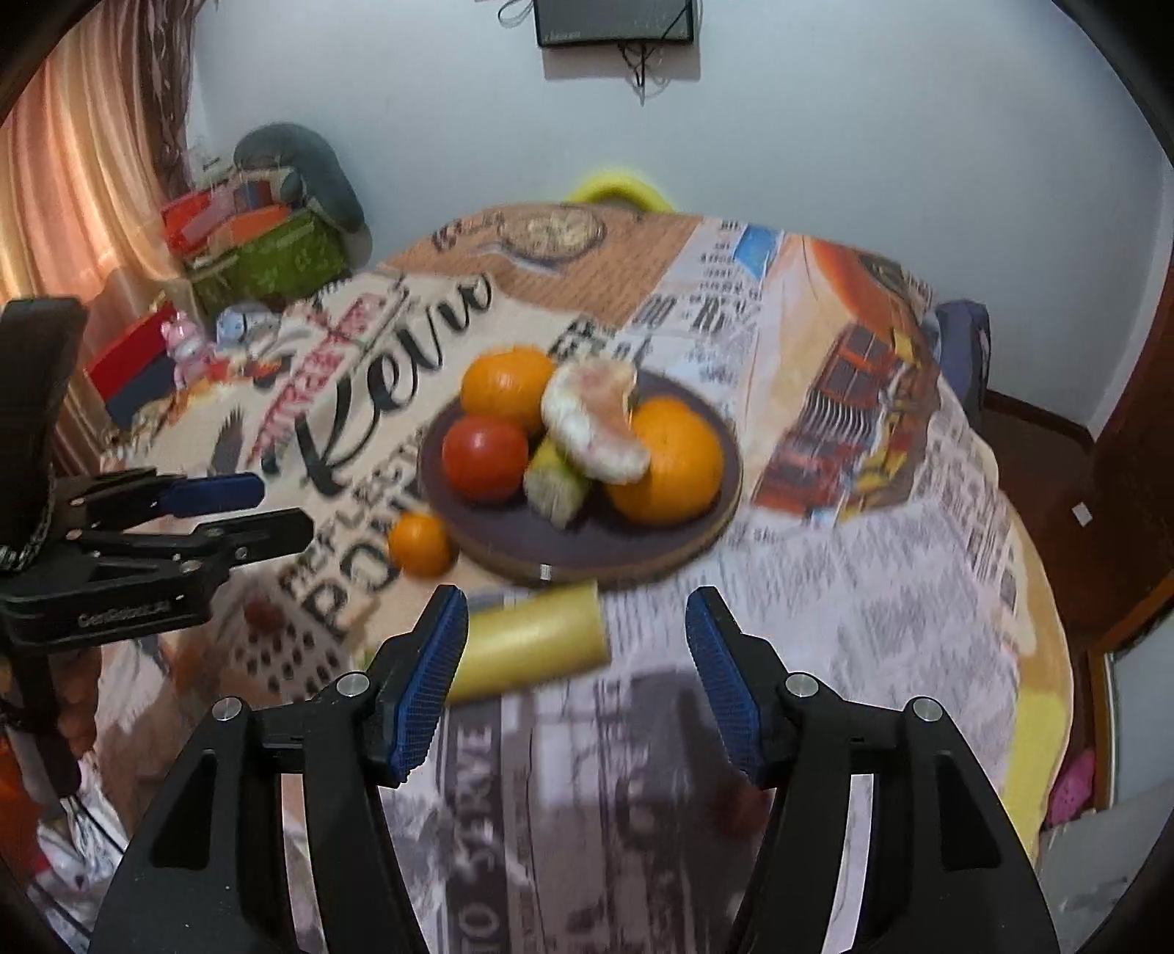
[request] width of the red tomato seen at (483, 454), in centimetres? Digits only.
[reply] 5
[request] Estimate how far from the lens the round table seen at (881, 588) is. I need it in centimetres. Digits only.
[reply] 20
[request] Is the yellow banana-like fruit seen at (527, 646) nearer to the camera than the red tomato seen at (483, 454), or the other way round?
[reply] yellow banana-like fruit
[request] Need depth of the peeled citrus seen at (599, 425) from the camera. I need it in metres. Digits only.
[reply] 0.21
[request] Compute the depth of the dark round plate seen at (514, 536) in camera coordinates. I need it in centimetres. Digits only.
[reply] 23
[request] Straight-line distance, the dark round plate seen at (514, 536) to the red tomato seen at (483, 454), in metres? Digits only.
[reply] 0.05
